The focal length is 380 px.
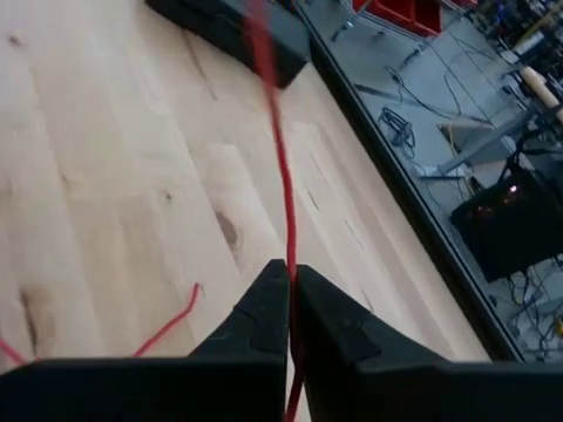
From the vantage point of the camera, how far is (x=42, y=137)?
19.8cm

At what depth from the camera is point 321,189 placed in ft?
1.100

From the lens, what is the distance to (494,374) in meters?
0.037

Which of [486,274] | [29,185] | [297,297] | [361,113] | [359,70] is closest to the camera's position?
[297,297]

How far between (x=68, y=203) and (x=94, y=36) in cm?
14.4

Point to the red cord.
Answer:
[289,195]

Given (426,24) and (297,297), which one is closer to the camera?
(297,297)

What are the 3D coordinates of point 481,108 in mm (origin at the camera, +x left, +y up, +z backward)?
(-2032, 1049, -4010)

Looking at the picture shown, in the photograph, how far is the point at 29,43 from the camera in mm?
225

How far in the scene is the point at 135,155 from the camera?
0.231 m

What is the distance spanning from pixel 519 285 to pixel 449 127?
1.468 metres

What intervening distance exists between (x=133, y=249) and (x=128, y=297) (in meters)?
0.027

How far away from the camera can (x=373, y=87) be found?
8.914 ft

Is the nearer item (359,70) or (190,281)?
(190,281)

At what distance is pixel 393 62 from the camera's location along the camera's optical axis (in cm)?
328.8

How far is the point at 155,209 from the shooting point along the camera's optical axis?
21.9 centimetres

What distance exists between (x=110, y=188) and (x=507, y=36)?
575.9cm

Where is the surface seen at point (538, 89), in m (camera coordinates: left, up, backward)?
(-1.227, 0.581, -1.894)
